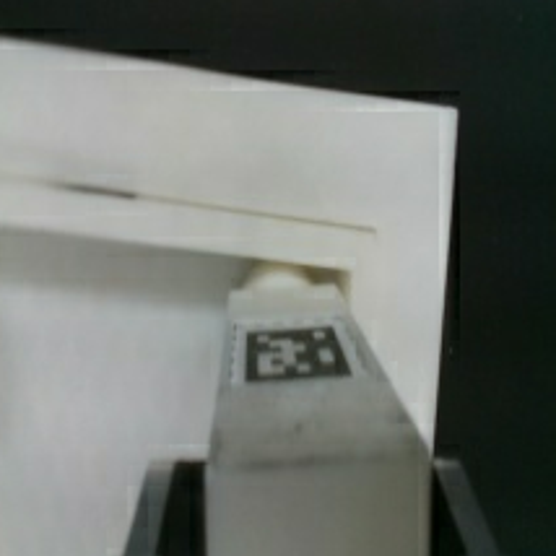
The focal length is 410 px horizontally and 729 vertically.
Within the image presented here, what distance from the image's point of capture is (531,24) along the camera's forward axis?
137mm

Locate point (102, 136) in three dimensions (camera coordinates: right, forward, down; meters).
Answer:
(-0.049, 0.116, -0.022)

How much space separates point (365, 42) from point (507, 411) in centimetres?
9.1

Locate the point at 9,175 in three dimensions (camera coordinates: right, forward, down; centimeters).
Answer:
(-7.7, 11.7, -1.6)

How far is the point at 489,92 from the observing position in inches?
5.48

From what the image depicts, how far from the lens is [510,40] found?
0.138m

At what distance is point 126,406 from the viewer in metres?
0.151

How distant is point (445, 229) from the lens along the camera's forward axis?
11.7 cm

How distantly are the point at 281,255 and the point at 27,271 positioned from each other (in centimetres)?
9.5

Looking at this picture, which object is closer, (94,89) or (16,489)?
(94,89)

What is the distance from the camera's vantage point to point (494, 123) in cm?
14.0

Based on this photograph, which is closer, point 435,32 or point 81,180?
point 81,180

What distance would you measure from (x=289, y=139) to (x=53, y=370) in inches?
3.97

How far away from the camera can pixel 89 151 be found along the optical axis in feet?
0.381

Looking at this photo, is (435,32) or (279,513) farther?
(435,32)

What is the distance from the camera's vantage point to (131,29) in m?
0.139
